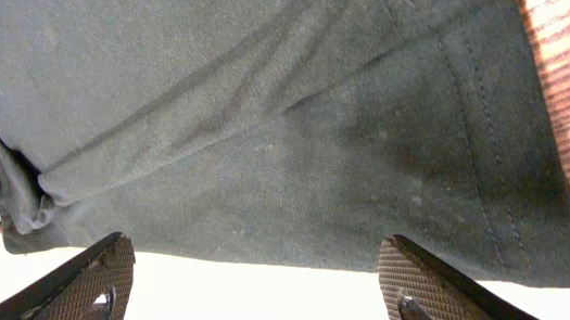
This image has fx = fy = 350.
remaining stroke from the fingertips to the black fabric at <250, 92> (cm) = 7
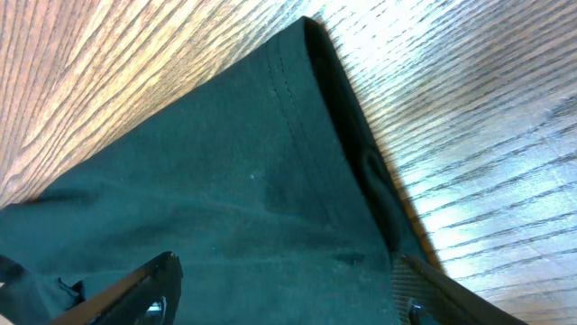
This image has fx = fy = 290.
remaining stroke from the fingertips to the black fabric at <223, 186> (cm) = 8
